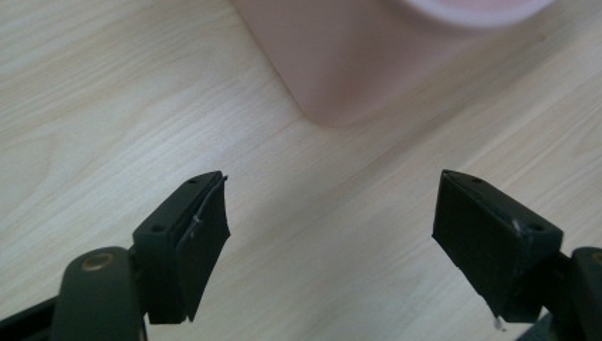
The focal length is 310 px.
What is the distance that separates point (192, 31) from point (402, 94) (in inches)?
5.25

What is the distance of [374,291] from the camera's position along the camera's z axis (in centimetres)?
18.5

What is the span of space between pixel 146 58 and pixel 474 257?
0.601ft

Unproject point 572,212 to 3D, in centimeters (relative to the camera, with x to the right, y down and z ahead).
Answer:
(18.7, 2.9, 20.8)

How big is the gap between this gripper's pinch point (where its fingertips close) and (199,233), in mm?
51

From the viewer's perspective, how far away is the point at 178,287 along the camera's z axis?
0.07 meters

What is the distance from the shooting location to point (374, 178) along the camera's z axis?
7.50 inches

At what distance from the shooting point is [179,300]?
0.226 ft

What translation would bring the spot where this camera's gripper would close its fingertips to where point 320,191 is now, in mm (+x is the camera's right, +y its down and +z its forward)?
(2, 6, 72)

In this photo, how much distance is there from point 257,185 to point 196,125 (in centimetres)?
4.9

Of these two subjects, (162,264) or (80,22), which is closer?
(162,264)

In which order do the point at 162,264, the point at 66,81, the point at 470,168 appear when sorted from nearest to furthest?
the point at 162,264 → the point at 66,81 → the point at 470,168

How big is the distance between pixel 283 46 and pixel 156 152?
0.297 feet

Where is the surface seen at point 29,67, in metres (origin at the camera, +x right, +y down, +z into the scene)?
(-0.145, -0.055, 0.164)

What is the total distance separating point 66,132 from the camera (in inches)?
6.48

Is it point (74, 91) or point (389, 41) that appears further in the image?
point (74, 91)

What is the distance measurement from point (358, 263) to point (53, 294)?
0.545 feet

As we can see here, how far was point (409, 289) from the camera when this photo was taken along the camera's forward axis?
0.619ft

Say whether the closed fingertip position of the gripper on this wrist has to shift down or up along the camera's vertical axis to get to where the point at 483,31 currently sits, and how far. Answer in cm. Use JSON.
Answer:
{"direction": "up", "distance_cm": 3.5}

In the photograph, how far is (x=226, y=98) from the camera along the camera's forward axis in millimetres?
179

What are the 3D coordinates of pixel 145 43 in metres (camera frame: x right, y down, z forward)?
(-0.087, -0.072, 0.173)

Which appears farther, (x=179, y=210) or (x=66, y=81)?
(x=66, y=81)

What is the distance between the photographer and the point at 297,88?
16.6 cm

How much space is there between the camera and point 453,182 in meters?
0.09

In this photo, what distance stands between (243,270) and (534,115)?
0.717 feet

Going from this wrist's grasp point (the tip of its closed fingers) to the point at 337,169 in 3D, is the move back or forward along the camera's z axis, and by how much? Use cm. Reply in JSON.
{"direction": "forward", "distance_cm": 7.5}

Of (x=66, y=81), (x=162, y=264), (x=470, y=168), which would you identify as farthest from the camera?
(x=470, y=168)
